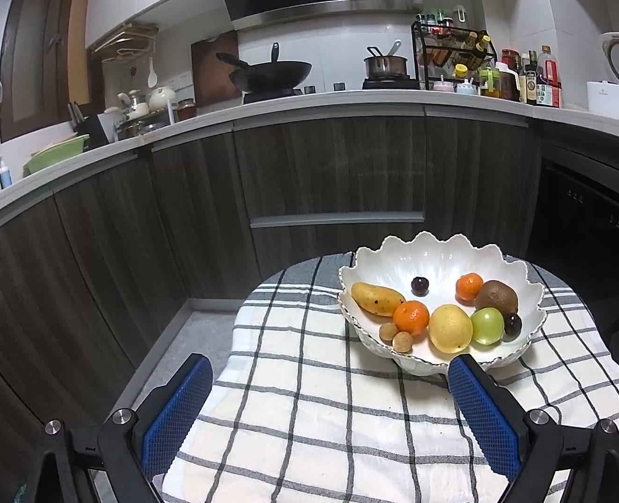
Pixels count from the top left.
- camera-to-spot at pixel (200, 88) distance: 127.1 cm
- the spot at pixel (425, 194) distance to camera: 84.2 cm
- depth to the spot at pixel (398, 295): 37.1 cm
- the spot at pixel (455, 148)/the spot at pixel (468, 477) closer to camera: The spot at pixel (468, 477)
